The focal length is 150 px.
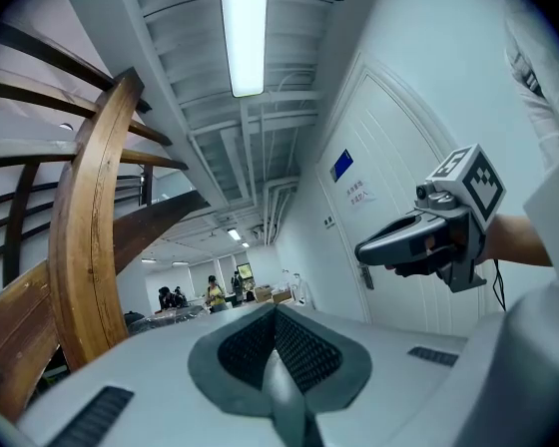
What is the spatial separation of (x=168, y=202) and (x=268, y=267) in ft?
15.60

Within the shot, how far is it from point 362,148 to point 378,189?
28.3 centimetres

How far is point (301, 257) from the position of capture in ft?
10.07

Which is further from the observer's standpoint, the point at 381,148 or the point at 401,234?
the point at 381,148

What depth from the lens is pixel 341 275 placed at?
5.080 feet

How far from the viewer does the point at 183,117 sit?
37.95 inches

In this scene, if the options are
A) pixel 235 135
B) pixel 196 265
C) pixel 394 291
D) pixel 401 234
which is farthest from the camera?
pixel 196 265

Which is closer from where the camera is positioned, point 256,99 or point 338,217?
point 256,99

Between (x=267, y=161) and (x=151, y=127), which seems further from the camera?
(x=267, y=161)

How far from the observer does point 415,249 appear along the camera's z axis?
0.12 m

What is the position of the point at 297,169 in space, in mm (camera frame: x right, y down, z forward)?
(255, -751, 2014)

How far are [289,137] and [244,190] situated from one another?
0.91 meters

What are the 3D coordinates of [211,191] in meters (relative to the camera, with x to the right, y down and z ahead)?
(-0.905, -0.441, 1.882)

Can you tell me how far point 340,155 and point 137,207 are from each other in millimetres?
3368

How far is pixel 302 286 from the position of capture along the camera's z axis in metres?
3.41

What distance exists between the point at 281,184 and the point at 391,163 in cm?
154.5

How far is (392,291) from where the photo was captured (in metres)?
0.84

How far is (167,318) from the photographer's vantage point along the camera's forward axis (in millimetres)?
742

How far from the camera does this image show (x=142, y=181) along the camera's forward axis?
228.9 centimetres

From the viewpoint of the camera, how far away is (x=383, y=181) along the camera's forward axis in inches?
30.43

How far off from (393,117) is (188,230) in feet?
12.08

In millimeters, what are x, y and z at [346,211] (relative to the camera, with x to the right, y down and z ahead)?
(569, -109, 1214)

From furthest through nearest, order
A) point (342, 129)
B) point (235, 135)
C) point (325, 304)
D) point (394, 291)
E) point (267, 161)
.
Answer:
point (325, 304) > point (267, 161) > point (235, 135) > point (342, 129) > point (394, 291)
